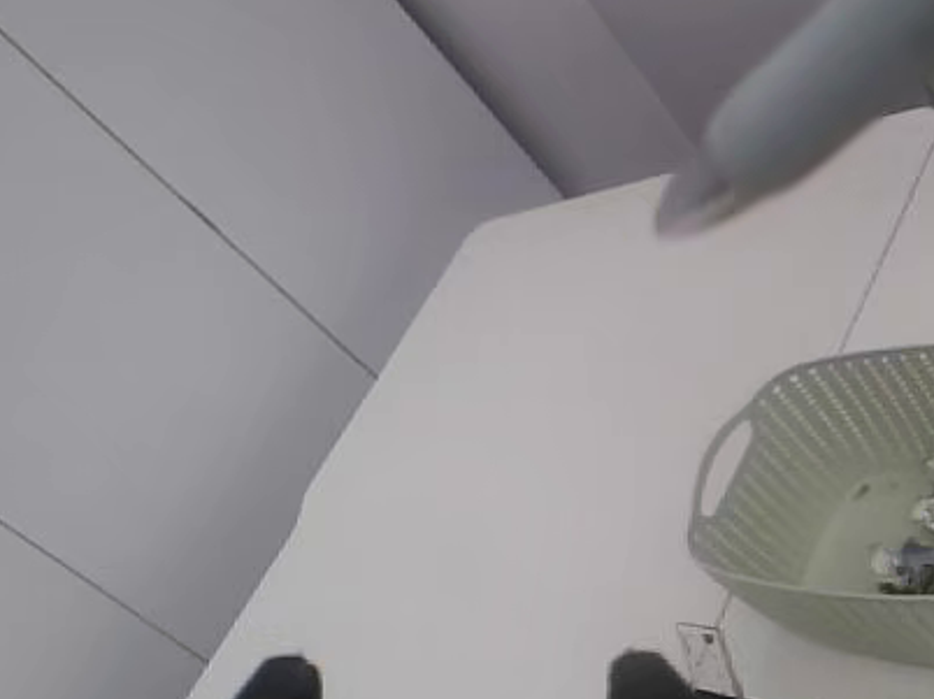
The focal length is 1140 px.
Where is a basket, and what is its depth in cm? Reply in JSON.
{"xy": [832, 474], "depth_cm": 71.4}
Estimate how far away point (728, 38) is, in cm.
122.0
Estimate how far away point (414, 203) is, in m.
1.433
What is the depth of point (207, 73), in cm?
126.7
